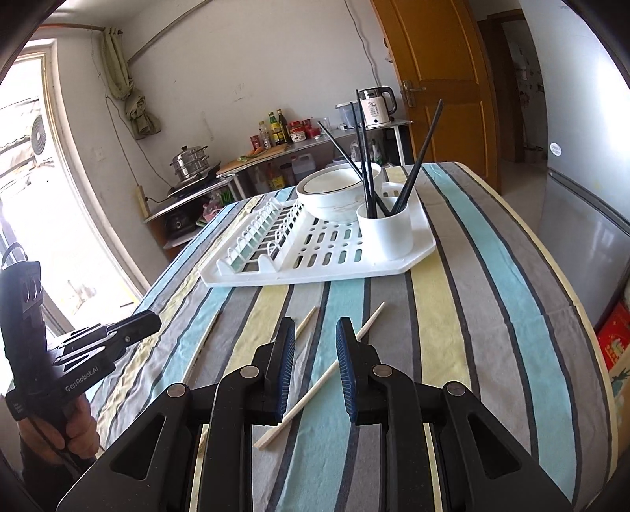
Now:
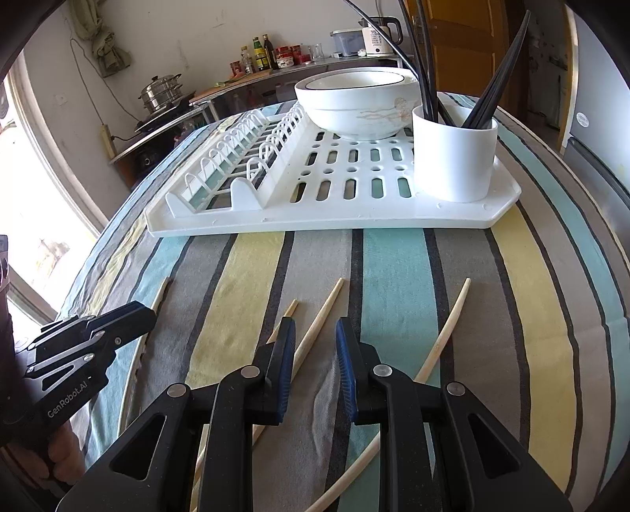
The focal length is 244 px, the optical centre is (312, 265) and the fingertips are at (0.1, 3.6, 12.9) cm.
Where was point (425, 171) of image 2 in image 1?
[367, 245]
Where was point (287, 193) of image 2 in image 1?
[291, 263]
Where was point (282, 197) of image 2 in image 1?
[288, 265]
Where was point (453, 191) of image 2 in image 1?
[384, 254]
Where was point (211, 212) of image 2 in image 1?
[246, 273]
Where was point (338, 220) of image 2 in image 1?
[318, 277]
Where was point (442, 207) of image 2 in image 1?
[376, 265]
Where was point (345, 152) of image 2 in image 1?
[330, 233]
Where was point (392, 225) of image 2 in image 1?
[346, 278]
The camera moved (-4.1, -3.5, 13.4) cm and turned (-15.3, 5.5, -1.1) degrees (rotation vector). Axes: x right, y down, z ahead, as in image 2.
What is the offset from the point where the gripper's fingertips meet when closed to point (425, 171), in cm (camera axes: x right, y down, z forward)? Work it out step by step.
In image 1: (367, 245)
Lens distortion: too large to triangulate
Depth by eye ≈ 15.9 cm
Right of the camera ≈ 8.5 cm
Down from the camera ≈ -7.0 cm
From the fingertips = (right, down, depth) - fingertips = (8.5, -7.0, 15.9) - (0.1, 3.6, 12.9) = (8.4, -10.6, 3.0) cm
Is that point where the fingertips would close? no
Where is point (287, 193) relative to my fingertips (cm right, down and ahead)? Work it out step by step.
In image 1: (291, 263)
Lens distortion: too large to triangulate
Depth by eye ≈ 20.5 cm
Right of the camera ≈ -2.2 cm
Down from the camera ≈ -6.2 cm
From the fingertips = (right, down, depth) - fingertips = (-2.2, -6.2, 20.5) - (0.1, 3.6, 12.9) = (-2.3, -9.8, 7.6) cm
Is that point where the fingertips would close? no
